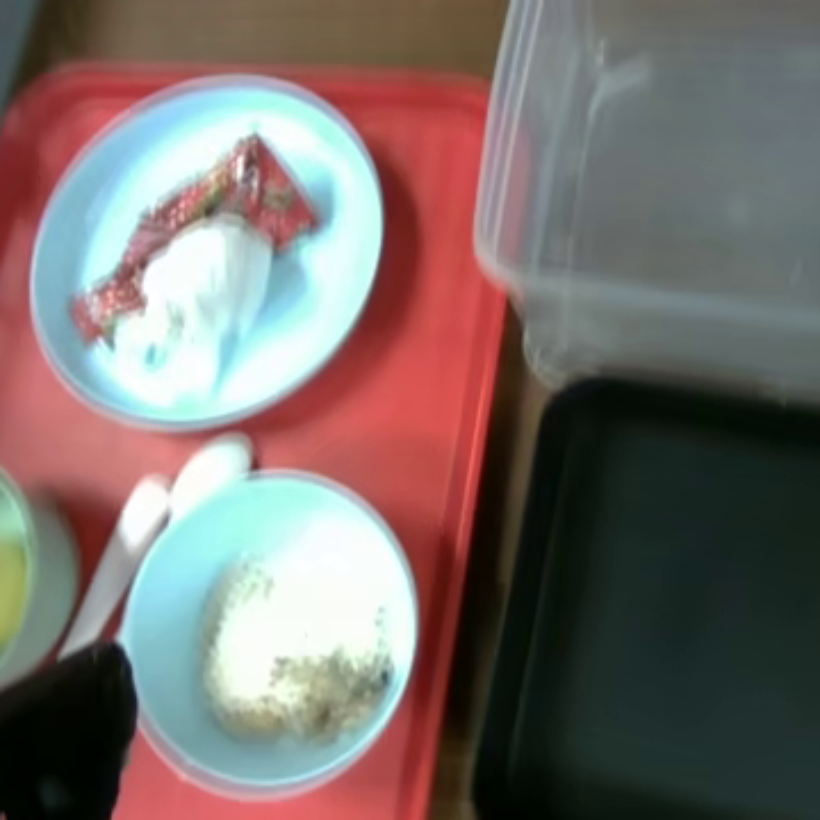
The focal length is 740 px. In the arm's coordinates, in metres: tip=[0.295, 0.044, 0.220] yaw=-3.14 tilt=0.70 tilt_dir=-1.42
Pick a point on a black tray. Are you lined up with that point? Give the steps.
Black tray: pixel (759, 538)
Going straight down, the gripper lands at: (552, 631)
Offset right in the image ≈ 0.087 m
Offset up in the image ≈ 0.039 m
Image right, in the arm's axes = (cos(yaw), sin(yaw)) = (cos(-3.14), sin(-3.14)) = (-1.000, -0.002)
Image up, in the arm's axes = (-sin(yaw), cos(yaw)) = (0.002, -1.000)
Move = offset right · image right + offset up · image up = 0.087 · (-1.000, -0.002) + 0.039 · (0.002, -1.000) = (-0.087, -0.039) m
New position = tip + move = (0.295, 0.044) + (-0.087, -0.039) = (0.208, 0.005) m
Length of the move = √((-0.087)² + (-0.039)²) = 0.095 m
Lined up (within 0.02 m)? 0.095 ≥ 0.02, so no
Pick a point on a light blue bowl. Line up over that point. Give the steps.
Light blue bowl: pixel (283, 509)
Going straight down, the gripper lands at: (552, 631)
Offset right in the image ≈ -0.108 m
Offset up in the image ≈ 0.047 m
Image right, in the arm's axes = (cos(yaw), sin(yaw)) = (cos(-3.14), sin(-3.14)) = (-1.000, -0.002)
Image up, in the arm's axes = (-sin(yaw), cos(yaw)) = (0.002, -1.000)
Move = offset right · image right + offset up · image up = -0.108 · (-1.000, -0.002) + 0.047 · (0.002, -1.000) = (0.108, -0.047) m
New position = tip + move = (0.295, 0.044) + (0.108, -0.047) = (0.403, -0.003) m
Length of the move = √(0.108² + (-0.047)²) = 0.118 m
Lined up already (within 0.02 m)? 0.118 ≥ 0.02, so no
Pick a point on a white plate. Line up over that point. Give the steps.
White plate: pixel (162, 144)
Going straight down, the gripper lands at: (552, 631)
Offset right in the image ≈ -0.203 m
Offset up in the image ≈ 0.244 m
Image right, in the arm's axes = (cos(yaw), sin(yaw)) = (cos(-3.14), sin(-3.14)) = (-1.000, -0.002)
Image up, in the arm's axes = (-sin(yaw), cos(yaw)) = (0.002, -1.000)
Move = offset right · image right + offset up · image up = -0.203 · (-1.000, -0.002) + 0.244 · (0.002, -1.000) = (0.203, -0.244) m
New position = tip + move = (0.295, 0.044) + (0.203, -0.244) = (0.498, -0.200) m
Length of the move = √(0.203² + (-0.244)²) = 0.317 m
Lined up already (within 0.02 m)? 0.317 ≥ 0.02, so no
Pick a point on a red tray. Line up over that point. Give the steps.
Red tray: pixel (381, 424)
Going straight down, the gripper lands at: (552, 631)
Offset right in the image ≈ -0.079 m
Offset up in the image ≈ 0.092 m
Image right, in the arm's axes = (cos(yaw), sin(yaw)) = (cos(-3.14), sin(-3.14)) = (-1.000, -0.002)
Image up, in the arm's axes = (-sin(yaw), cos(yaw)) = (0.002, -1.000)
Move = offset right · image right + offset up · image up = -0.079 · (-1.000, -0.002) + 0.092 · (0.002, -1.000) = (0.079, -0.092) m
New position = tip + move = (0.295, 0.044) + (0.079, -0.092) = (0.374, -0.048) m
Length of the move = √(0.079² + (-0.092)²) = 0.121 m
Lined up already (within 0.02 m)? 0.121 ≥ 0.02, so no
